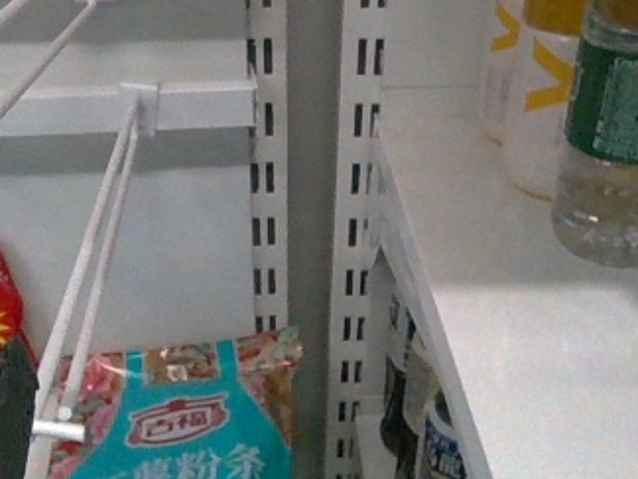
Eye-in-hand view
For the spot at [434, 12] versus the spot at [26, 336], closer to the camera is the spot at [434, 12].
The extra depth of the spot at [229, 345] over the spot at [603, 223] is 261mm.
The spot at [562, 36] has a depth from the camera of 427mm.
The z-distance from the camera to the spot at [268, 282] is 670mm.
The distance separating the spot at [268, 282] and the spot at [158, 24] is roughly 243mm.
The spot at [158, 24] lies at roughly 519mm from the camera.
